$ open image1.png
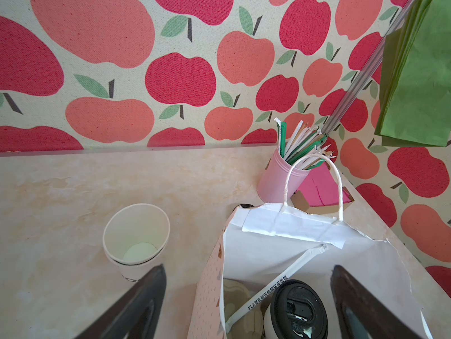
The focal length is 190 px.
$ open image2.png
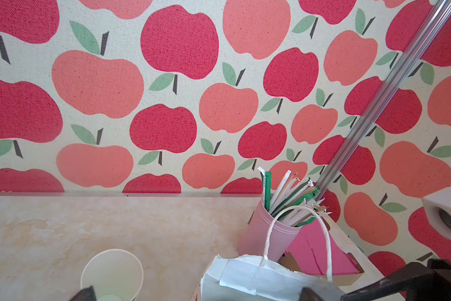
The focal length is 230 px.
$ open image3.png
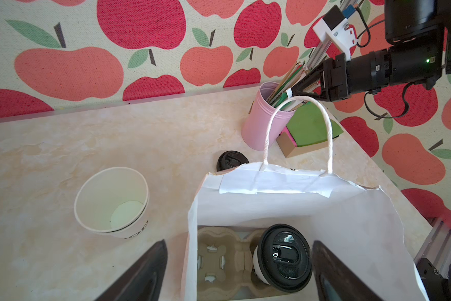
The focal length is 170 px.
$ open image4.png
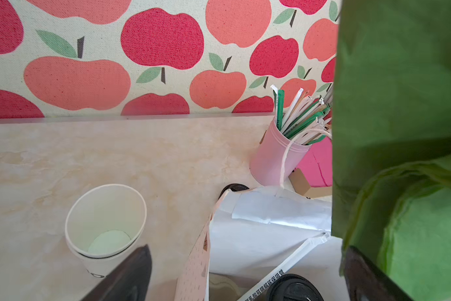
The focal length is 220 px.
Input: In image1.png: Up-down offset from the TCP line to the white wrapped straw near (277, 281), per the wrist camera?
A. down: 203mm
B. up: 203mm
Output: A
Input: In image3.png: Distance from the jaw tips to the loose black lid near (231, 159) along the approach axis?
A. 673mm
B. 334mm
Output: B
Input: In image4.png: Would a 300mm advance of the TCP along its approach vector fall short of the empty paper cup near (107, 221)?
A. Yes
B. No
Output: B
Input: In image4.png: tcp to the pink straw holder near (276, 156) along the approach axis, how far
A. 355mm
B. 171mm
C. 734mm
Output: A
